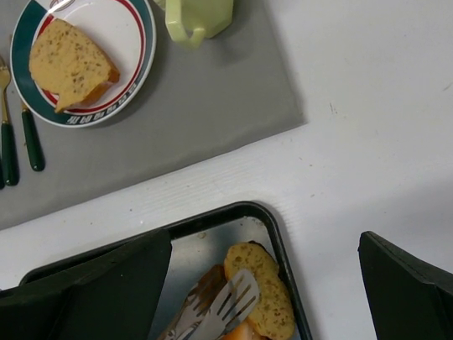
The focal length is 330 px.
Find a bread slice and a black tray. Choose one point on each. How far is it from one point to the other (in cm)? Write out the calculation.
Bread slice: at (70, 66), depth ≈ 38.7 cm
Black tray: at (202, 238), depth ≈ 38.5 cm
Offset across the image ≈ 25.9 cm
Depth offset = 38.7 - 38.5 = 0.2 cm
Total distance = √(offset across the image² + depth offset²) = √(25.9² + 0.2²) = 25.9 cm
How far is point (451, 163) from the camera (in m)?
0.34
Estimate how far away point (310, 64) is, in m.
0.38
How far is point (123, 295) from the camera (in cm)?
10.5
